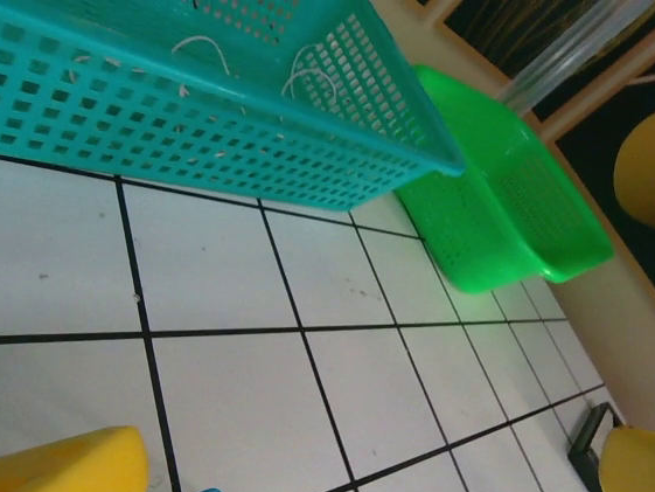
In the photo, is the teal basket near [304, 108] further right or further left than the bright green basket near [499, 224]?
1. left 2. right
1

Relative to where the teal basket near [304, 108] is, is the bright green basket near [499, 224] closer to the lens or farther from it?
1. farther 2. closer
1

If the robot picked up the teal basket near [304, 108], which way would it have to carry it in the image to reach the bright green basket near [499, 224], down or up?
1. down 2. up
1

